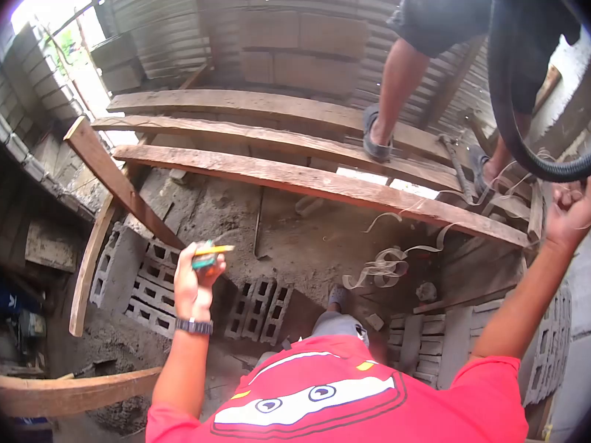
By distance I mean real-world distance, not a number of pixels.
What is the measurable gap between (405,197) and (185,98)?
96.9cm

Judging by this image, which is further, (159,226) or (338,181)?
(159,226)

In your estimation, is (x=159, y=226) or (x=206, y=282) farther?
(x=159, y=226)

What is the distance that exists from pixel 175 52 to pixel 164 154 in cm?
124.1

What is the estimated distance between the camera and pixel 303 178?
2.126ft

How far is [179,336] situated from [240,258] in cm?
124.6

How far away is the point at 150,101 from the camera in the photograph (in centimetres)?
82.8

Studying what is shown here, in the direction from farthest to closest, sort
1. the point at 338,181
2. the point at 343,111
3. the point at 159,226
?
1. the point at 159,226
2. the point at 343,111
3. the point at 338,181

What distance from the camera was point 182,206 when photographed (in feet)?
5.562

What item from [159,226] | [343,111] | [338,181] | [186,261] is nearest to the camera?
[186,261]

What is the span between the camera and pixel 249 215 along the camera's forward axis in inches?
66.58

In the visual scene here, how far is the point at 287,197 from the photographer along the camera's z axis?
5.655 ft

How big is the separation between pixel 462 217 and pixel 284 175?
0.599 metres

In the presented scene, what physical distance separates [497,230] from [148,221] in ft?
4.816

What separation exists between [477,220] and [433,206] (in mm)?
211

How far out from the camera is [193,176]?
5.687ft

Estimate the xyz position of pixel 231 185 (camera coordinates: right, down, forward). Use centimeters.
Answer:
(-50.7, -28.7, 173.8)

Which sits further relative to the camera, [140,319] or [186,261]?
[140,319]

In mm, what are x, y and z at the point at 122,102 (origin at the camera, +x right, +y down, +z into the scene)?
(-957, -661, 854)

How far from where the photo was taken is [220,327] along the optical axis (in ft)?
4.212

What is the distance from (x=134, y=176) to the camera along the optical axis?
62.31 inches

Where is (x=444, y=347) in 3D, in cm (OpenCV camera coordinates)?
(71.2, 60.2, 78.4)

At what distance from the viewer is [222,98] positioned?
0.800 metres
